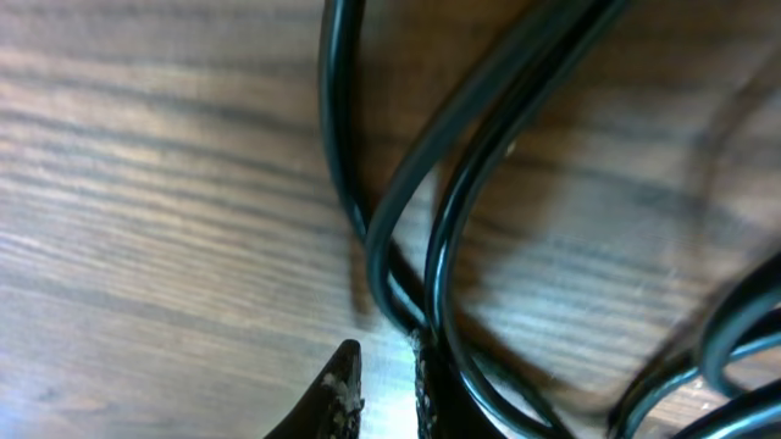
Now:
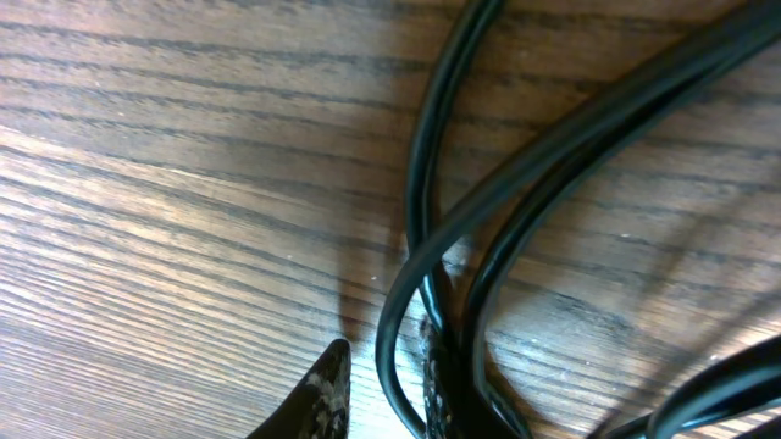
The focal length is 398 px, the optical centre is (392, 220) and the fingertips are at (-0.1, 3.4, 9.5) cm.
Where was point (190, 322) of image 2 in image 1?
[202, 260]
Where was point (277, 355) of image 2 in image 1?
[301, 291]
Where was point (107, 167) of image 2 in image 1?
[76, 76]
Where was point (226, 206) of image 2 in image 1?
[215, 108]
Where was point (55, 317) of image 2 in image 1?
[68, 267]
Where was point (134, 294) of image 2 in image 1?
[139, 232]
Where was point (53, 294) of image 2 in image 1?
[59, 240]
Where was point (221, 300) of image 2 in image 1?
[230, 231]
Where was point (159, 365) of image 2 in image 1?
[179, 311]
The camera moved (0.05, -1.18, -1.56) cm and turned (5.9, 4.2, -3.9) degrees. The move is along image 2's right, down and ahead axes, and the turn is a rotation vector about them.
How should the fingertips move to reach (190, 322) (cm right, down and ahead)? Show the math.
Match in image 1: (202, 260)
Lens distortion: small
Corrected for the turn = (202, 260) rotated by (-5.9, -4.2, 3.9) degrees = (158, 290)
Disparity in x = 158 - 190 = -32 px
Pixels from centre = 158 - 392 = -234 px
Depth = (focal length * move right - pixels from centre * move ahead) / disparity = (398 * 0.05 - (-234) * (-1.56)) / (-32) = (19.9 - 365.04) / (-32) = -345.14 / (-32) = 10.8 cm
Right of the camera = (x - centre x) * depth / focal length = (190 - 392) * 10.8 / 398 = -5.5 cm
Down from the camera = (y - centre y) * depth / focal length = (322 - 220) * 10.8 / 398 = 2.8 cm
From the fingertips = (right, down, depth) - fingertips = (-5.5, 2.8, 10.8) - (-0.1, 3.4, 9.5) = (-5.4, -0.6, 1.3) cm
Is that point where the fingertips would close? no
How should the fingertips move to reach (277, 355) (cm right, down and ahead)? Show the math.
Match in image 1: (301, 291)
Lens distortion: small
Corrected for the turn = (301, 291) rotated by (-5.9, -4.2, 3.9) degrees = (261, 328)
Disparity in y = 328 - 355 = -27 px
Pixels from centre = 328 - 220 = 108 px
Depth = (focal length * move down - pixels from centre * move ahead) / disparity = (398 * (-1.18) - 108 * (-1.56)) / (-27) = (-469.64 - (-168.48)) / (-27) = -301.16 / (-27) = 11.2 cm
Right of the camera = (x - centre x) * depth / focal length = (277 - 392) * 11.2 / 398 = -3.2 cm
Down from the camera = (y - centre y) * depth / focal length = (355 - 220) * 11.2 / 398 = 3.8 cm
From the fingertips = (right, down, depth) - fingertips = (-3.2, 3.8, 11.2) - (-0.1, 3.4, 9.5) = (-3.1, 0.4, 1.7) cm
Is that point where the fingertips would close? maybe
